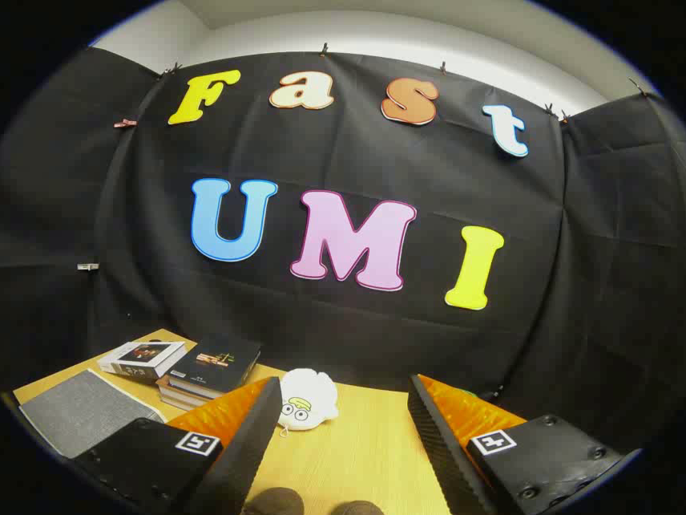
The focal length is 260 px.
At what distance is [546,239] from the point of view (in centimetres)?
74.3

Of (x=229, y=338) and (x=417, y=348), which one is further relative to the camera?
(x=417, y=348)

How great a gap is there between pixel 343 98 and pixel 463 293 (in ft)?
2.720

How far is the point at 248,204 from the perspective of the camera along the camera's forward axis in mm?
776

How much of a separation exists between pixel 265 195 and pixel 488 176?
0.715m

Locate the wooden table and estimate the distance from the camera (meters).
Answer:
[360,455], 0.394 meters

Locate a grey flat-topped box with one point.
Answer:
[84, 411]

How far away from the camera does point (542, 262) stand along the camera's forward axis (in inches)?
29.61

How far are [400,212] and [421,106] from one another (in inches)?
17.30

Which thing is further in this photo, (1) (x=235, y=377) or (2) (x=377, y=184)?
(2) (x=377, y=184)

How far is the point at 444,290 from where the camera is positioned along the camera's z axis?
0.775m

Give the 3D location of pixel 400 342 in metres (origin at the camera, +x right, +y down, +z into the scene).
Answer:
(0.185, 0.315, 0.795)

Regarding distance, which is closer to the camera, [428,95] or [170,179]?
[428,95]

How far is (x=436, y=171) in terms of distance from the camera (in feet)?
2.407

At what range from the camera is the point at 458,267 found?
765mm

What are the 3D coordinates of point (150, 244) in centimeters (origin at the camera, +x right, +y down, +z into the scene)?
(-72.1, -7.0, 79.3)

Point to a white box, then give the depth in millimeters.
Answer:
[142,358], 472 millimeters

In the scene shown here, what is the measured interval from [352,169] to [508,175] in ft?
1.734

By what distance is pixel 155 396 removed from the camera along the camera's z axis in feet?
1.417

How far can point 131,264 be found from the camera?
0.806m
